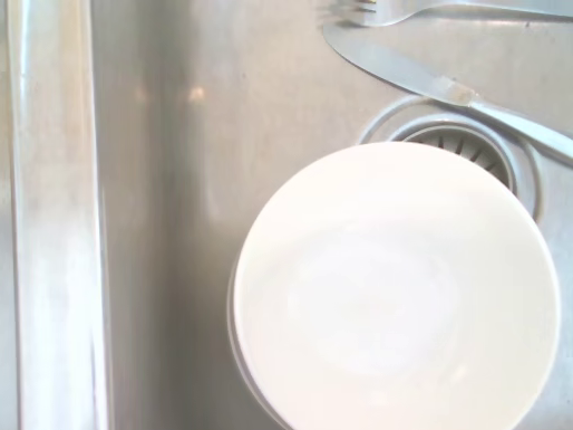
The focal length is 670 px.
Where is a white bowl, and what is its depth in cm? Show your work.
Position in the image: (394, 305)
Edges: (244, 241), (549, 371)
Apparent size = sqrt((549 - 244)**2 + (371 - 241)**2) = 332 px
Physical size ~ 16.1 cm
Depth = focal length * physical size / apparent size = 670 * 16.1 / 332 = 32.5 cm
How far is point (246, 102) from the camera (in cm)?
45.2
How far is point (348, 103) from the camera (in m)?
0.453
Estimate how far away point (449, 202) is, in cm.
33.8
